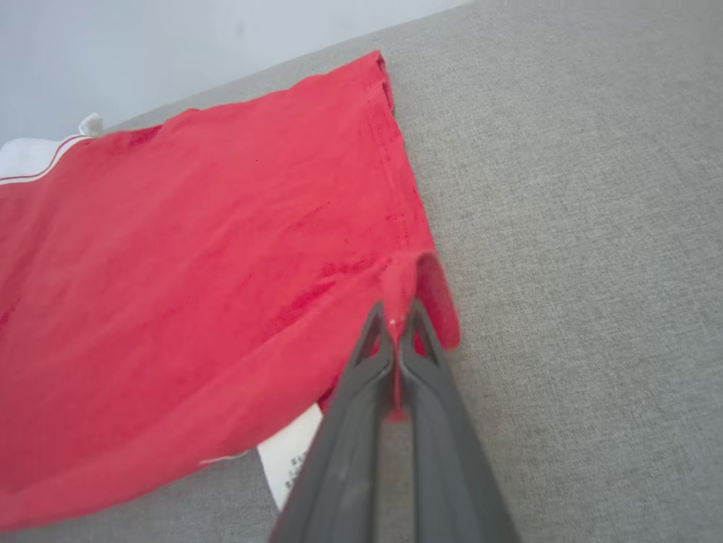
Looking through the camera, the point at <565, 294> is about 16 centimeters away.
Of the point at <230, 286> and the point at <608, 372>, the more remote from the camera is the point at <230, 286>.
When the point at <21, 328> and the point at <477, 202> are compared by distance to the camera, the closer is the point at <477, 202>.
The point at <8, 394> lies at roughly 22 centimeters from the camera.
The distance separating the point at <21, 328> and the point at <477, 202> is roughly 29 centimeters.
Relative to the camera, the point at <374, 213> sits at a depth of 21 centimeters.
